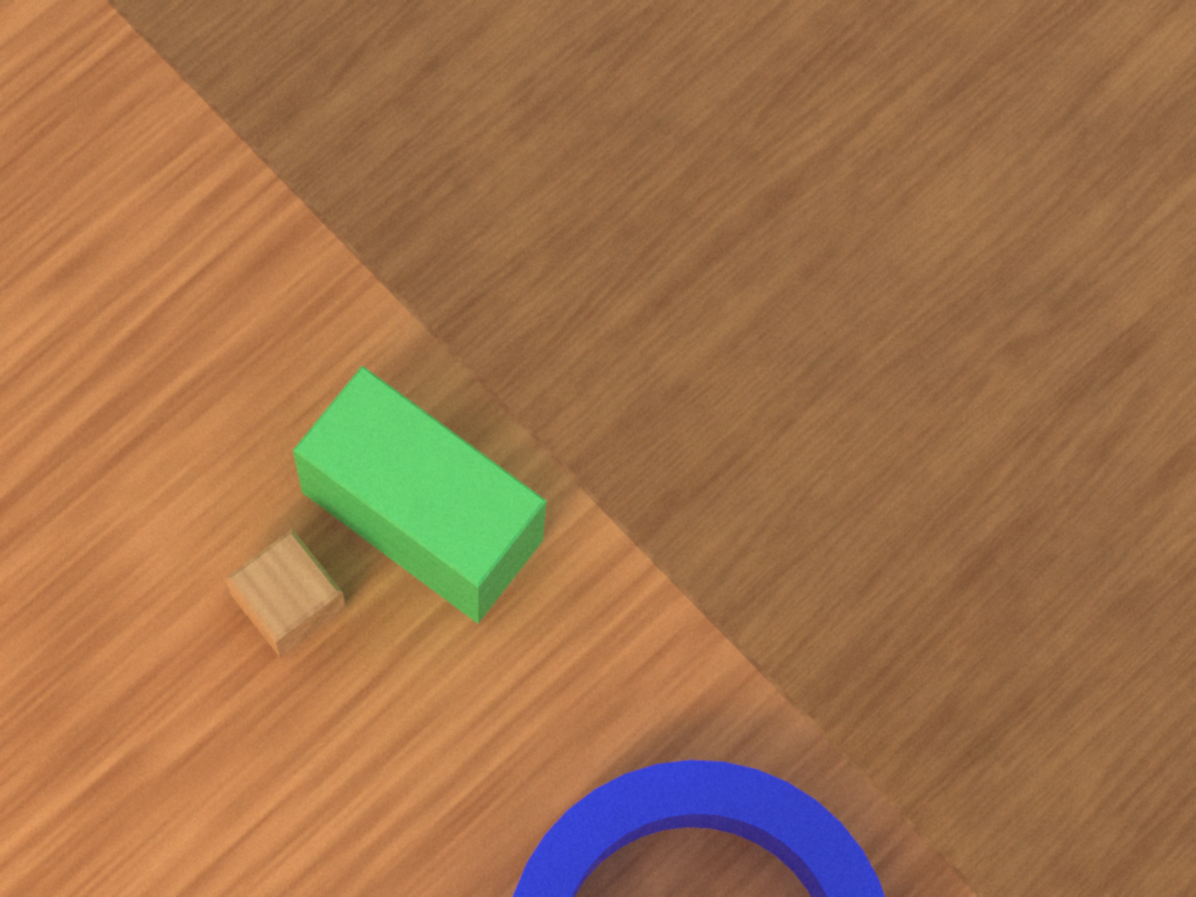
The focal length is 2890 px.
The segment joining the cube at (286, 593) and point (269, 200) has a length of 12.8 cm.
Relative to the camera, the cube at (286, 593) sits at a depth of 80.1 cm.
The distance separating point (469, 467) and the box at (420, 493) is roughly 1.5 cm.
